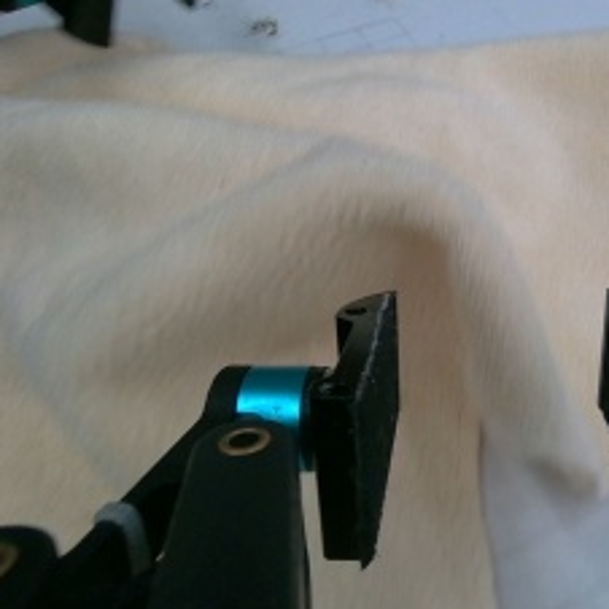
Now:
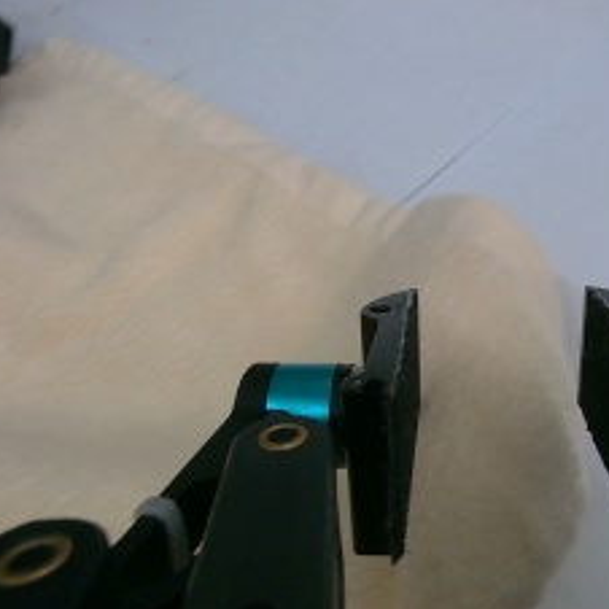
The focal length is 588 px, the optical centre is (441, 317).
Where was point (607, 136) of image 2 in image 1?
out of view
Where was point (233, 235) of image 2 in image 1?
out of view
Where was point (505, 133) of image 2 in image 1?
out of view
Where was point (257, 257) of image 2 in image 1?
out of view
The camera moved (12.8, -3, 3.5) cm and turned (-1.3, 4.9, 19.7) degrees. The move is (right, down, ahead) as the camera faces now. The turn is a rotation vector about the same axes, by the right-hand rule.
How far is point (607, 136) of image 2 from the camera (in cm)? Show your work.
Same point in image 1: out of view, so can't triangulate
Estimated depth ≈ 19.7 cm
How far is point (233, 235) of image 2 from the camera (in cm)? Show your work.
Same point in image 1: out of view, so can't triangulate
Estimated depth ≈ 20.2 cm
